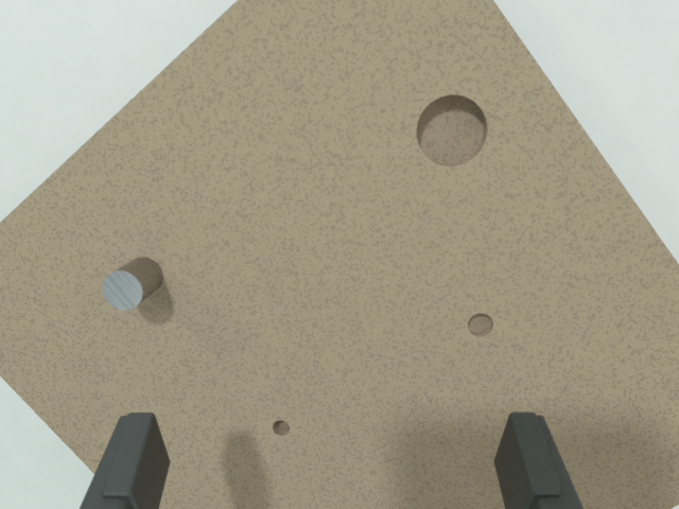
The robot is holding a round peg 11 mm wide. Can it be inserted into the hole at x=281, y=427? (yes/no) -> No.
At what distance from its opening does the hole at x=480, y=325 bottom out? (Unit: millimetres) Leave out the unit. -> 3
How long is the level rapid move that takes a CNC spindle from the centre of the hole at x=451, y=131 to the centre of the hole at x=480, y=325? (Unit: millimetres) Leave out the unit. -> 53
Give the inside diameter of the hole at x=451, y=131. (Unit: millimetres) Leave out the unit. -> 18
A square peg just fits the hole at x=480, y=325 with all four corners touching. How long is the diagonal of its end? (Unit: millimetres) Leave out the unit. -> 7
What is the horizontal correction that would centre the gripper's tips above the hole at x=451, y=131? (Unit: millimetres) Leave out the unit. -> 70
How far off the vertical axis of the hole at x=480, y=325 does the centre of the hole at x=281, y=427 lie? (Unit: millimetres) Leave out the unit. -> 66
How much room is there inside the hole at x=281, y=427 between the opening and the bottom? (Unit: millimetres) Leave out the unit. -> 4
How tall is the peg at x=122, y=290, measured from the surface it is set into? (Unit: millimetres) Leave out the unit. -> 14
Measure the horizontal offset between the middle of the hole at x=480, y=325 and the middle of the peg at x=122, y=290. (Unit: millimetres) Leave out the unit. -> 94
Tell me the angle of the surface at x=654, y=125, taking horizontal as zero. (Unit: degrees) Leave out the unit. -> 0
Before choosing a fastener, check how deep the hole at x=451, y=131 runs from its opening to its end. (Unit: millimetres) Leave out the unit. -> 6
